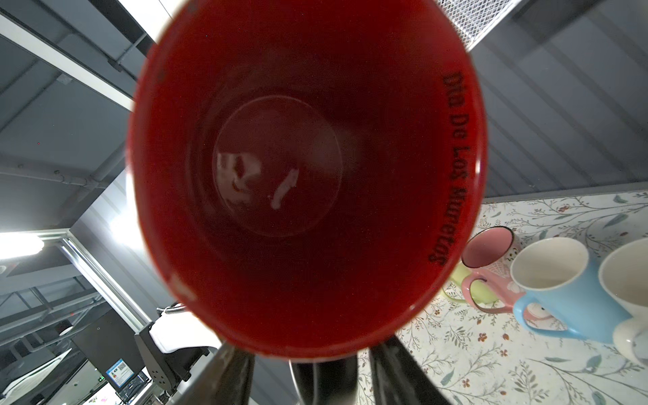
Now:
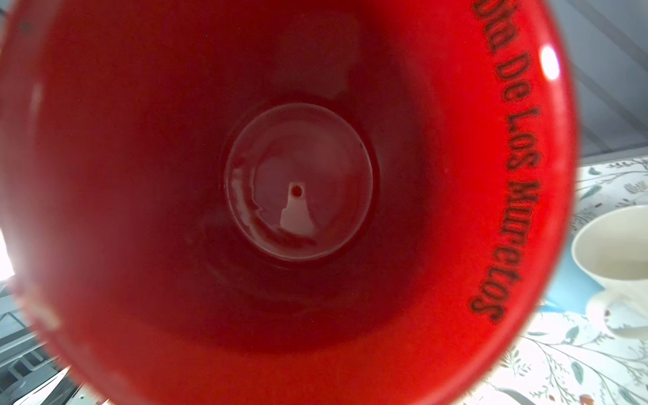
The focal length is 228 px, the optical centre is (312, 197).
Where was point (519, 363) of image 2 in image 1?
[536, 389]
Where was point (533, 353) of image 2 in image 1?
[551, 380]
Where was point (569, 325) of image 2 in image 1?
[591, 354]
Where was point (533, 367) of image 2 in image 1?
[551, 394]
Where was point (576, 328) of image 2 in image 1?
[599, 358]
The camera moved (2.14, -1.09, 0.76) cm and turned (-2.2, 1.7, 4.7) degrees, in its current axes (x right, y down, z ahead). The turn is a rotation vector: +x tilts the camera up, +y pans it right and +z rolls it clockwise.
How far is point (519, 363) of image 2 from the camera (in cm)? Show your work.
In image 1: (536, 389)
Lens distortion: small, but non-square pixels can throw off triangulation
Estimated depth ~ 30.9 cm
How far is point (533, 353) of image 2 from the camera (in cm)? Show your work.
In image 1: (551, 380)
Lens distortion: small, but non-square pixels can throw off triangulation
Estimated depth ~ 30.3 cm
